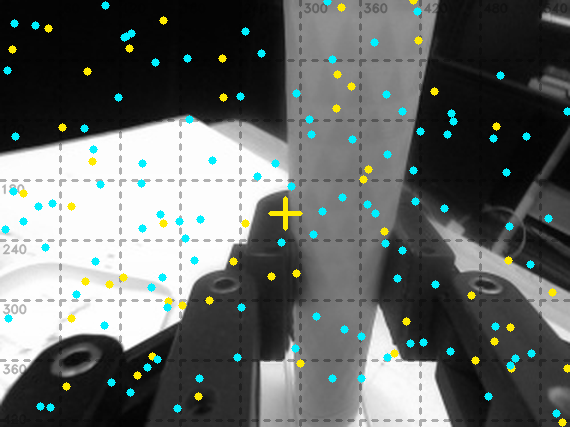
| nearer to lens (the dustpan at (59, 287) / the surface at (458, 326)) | the surface at (458, 326) |
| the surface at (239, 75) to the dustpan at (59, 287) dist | 1351 millimetres |
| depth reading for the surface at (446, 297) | 74 millimetres |
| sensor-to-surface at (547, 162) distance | 1339 millimetres |
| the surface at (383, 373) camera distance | 257 millimetres |
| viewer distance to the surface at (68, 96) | 1120 millimetres |
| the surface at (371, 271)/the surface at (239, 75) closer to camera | the surface at (371, 271) |
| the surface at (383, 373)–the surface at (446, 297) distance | 207 millimetres |
